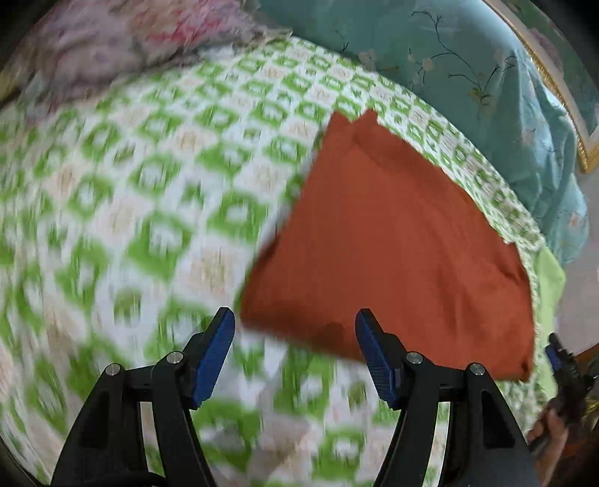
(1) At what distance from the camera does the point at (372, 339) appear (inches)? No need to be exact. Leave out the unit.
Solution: 4
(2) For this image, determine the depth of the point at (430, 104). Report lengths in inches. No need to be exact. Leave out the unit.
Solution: 13
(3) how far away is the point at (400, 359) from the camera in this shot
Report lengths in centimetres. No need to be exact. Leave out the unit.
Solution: 7
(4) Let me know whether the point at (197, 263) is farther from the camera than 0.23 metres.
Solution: No
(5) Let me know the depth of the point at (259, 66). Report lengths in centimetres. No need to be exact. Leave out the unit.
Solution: 26
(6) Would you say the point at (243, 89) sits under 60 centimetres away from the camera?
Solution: Yes
